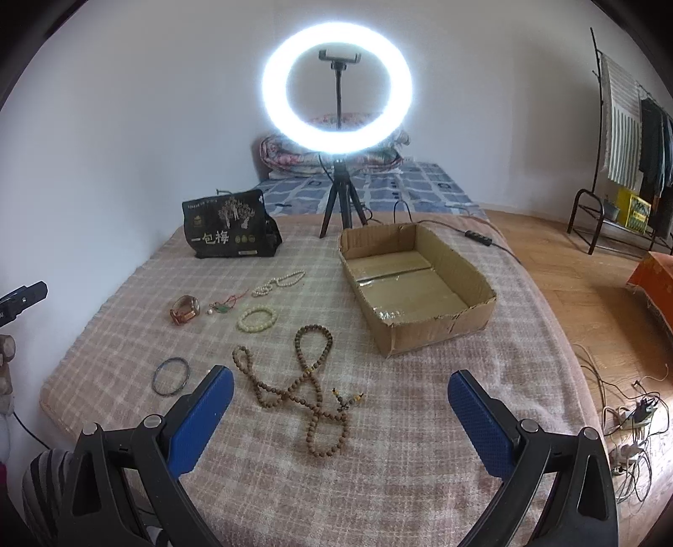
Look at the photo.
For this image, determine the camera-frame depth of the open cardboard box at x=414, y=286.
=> Approx. 0.423 meters
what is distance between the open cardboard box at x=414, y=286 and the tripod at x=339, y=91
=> Approx. 0.379 meters
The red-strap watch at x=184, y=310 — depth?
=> Approx. 0.404 meters
